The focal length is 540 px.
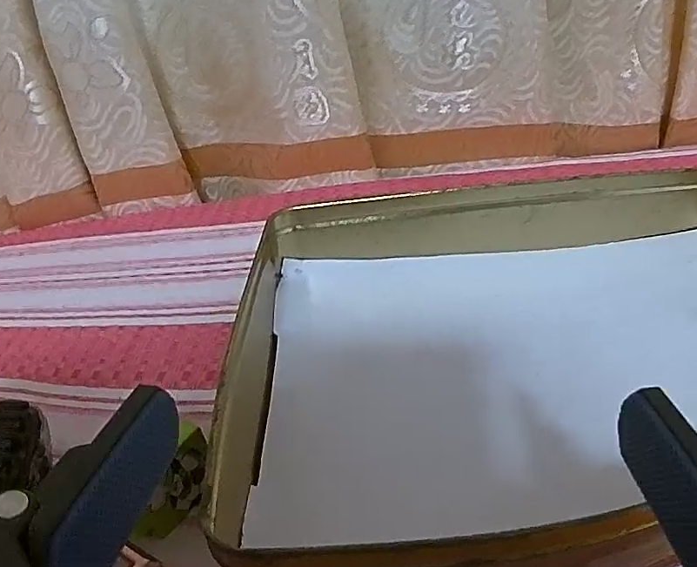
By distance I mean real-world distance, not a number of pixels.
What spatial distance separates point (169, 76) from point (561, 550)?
1.384 feet

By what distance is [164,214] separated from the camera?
42.8 cm

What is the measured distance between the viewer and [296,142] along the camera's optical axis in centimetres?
41.5

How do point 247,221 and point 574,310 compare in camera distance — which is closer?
point 574,310

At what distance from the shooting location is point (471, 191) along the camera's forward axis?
28.5cm

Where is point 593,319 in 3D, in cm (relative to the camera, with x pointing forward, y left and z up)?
(24.4, -12.0, -1.9)

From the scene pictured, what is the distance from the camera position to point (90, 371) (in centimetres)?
26.8

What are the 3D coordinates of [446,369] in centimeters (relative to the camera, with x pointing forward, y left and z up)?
(23.3, -4.3, -3.9)

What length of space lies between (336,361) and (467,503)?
0.310ft

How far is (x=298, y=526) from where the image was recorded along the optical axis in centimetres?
17.7

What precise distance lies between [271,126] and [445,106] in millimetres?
140

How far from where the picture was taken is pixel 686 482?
0.072m

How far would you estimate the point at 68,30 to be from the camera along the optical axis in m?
0.331

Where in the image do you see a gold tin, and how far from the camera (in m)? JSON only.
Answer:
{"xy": [573, 550], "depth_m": 0.120}

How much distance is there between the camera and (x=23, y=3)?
319mm

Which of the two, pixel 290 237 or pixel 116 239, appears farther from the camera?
pixel 116 239

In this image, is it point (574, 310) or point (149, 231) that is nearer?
point (574, 310)

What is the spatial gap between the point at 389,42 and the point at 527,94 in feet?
0.396
